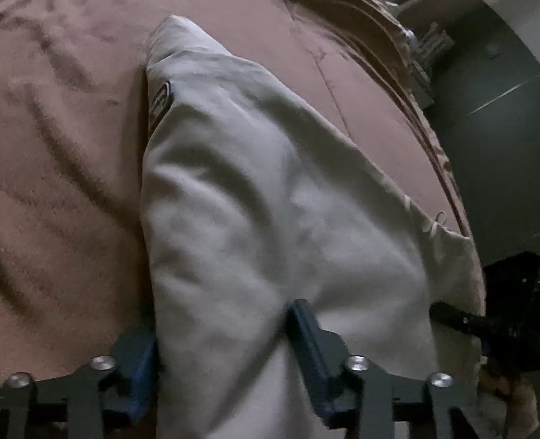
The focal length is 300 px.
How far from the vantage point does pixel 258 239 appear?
110mm

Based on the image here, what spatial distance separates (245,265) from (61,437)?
93 mm

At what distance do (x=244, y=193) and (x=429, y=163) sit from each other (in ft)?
1.68

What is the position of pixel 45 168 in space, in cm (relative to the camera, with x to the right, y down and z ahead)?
(-9.2, -2.2, 9.6)

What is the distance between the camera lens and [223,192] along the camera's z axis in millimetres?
106

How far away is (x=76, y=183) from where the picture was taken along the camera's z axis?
0.10 metres

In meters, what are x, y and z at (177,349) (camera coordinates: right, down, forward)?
(-0.027, 0.040, 0.081)

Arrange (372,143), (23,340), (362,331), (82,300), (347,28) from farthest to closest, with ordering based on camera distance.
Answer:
(347,28), (372,143), (362,331), (82,300), (23,340)

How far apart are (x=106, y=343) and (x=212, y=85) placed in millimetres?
117

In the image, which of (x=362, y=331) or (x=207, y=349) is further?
(x=362, y=331)

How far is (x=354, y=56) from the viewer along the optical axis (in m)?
0.47

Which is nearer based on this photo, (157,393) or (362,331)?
(157,393)

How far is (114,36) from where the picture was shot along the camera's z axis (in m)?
0.15

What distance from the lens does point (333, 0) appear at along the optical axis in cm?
47.3

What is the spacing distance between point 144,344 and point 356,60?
0.54m

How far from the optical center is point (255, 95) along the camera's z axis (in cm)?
13.8

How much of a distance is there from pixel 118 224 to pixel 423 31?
68.38 inches

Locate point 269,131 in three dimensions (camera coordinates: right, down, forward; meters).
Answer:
(0.000, -0.040, 0.132)

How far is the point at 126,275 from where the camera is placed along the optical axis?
106 millimetres

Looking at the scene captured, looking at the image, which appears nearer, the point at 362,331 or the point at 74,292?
the point at 74,292

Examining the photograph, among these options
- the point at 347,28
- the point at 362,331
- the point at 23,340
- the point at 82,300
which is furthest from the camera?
the point at 347,28

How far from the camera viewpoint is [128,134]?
129 mm

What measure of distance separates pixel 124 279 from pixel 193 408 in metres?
0.06
